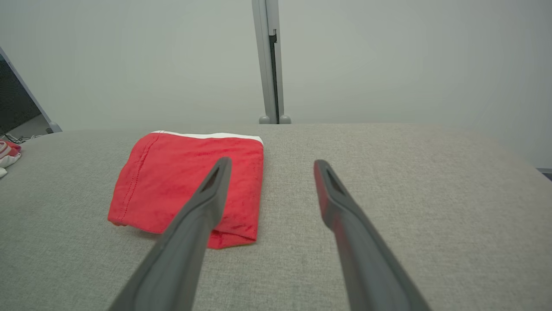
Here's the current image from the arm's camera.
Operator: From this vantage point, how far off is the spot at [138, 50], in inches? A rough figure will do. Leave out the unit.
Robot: 25
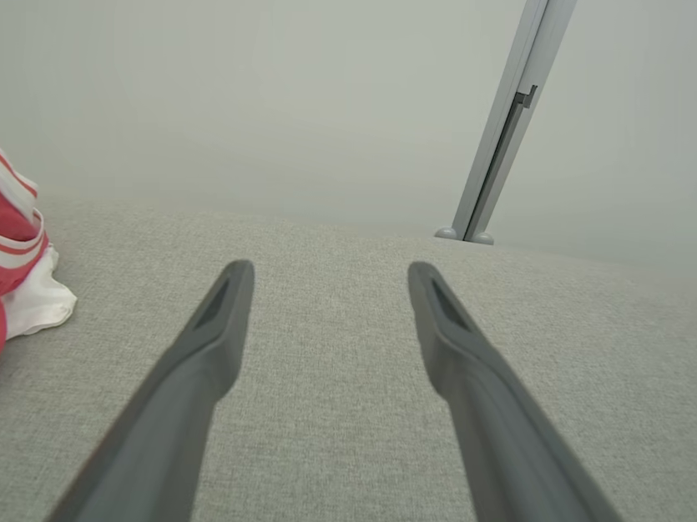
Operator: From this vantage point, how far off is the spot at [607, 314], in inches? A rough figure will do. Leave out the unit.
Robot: 14
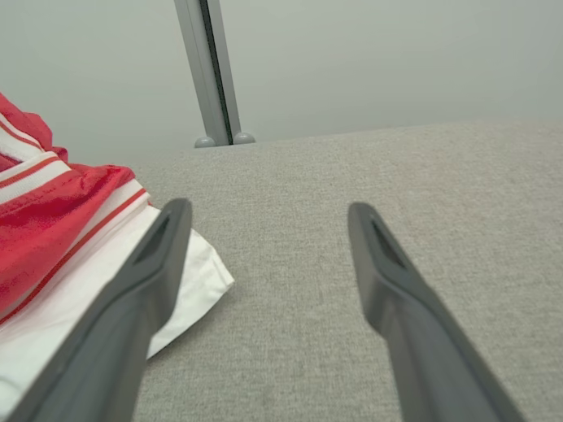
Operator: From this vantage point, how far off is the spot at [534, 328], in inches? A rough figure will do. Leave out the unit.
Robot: 8
